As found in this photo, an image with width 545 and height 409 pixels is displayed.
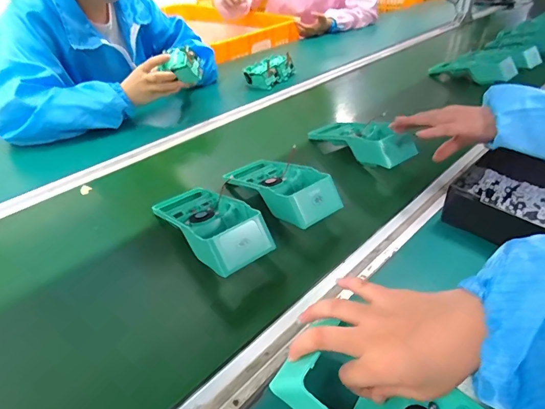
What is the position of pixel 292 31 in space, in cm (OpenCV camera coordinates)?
(6.5, -57.4, 127.5)

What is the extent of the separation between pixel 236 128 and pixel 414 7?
49.92 inches

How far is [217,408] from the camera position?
1.059 ft

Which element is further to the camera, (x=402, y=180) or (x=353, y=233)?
(x=402, y=180)

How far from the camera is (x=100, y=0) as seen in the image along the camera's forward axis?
0.82 meters

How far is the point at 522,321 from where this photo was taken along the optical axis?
22.5cm

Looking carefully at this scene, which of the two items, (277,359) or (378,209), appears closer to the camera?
(277,359)

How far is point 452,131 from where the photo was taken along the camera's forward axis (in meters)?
0.54

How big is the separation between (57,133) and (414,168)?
0.65 m

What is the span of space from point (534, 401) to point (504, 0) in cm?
184.2

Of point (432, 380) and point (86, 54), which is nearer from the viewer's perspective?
point (432, 380)

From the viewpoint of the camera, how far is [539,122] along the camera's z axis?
1.621 feet

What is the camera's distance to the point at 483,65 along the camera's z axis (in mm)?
877

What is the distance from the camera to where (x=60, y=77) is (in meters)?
0.77

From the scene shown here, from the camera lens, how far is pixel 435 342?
260 millimetres

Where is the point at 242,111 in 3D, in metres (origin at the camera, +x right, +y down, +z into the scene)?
(-0.066, -0.200, 0.826)

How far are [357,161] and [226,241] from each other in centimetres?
30.6

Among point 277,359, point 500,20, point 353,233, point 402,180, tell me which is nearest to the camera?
point 277,359

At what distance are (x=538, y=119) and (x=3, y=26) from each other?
932 millimetres

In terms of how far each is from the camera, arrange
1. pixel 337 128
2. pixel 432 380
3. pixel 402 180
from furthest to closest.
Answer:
pixel 337 128
pixel 402 180
pixel 432 380

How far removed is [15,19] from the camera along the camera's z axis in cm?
73.3

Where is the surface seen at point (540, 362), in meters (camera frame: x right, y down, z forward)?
(0.165, 0.098, 0.236)

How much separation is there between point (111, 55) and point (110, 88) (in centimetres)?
21.4
